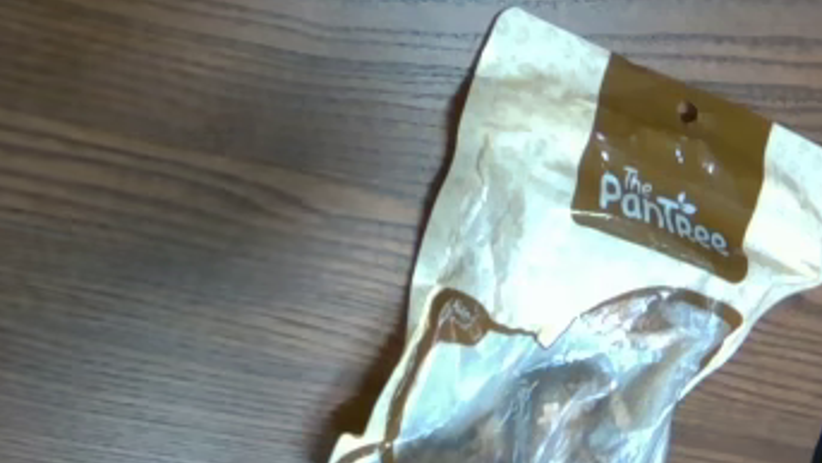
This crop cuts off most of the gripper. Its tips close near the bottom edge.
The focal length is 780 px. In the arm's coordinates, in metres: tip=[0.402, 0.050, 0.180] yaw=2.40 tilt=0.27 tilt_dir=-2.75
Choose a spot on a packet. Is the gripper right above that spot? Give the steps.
Packet: at (643, 212)
Where the gripper would land: (319, 166)
Gap right in the picture ≈ 0.111 m
Gap up in the picture ≈ -0.013 m
Picture right, in the arm's axes = (cos(yaw), sin(yaw)) = (cos(2.40), sin(2.40)) = (-0.737, 0.675)
Picture up, in the arm's axes = (-sin(yaw), cos(yaw)) = (-0.675, -0.737)
Move = gap right × picture right + gap up × picture up = 0.111 × (-0.737, 0.675) + (-0.013) × (-0.675, -0.737) = (-0.073, 0.085) m
Goal = tip + move = (0.402, 0.050) + (-0.073, 0.085) = (0.329, 0.135) m
Length of the move = √((-0.073)² + 0.085²) = 0.112 m
Lined up (within 0.02 m)? 0.112 ≥ 0.02, so no
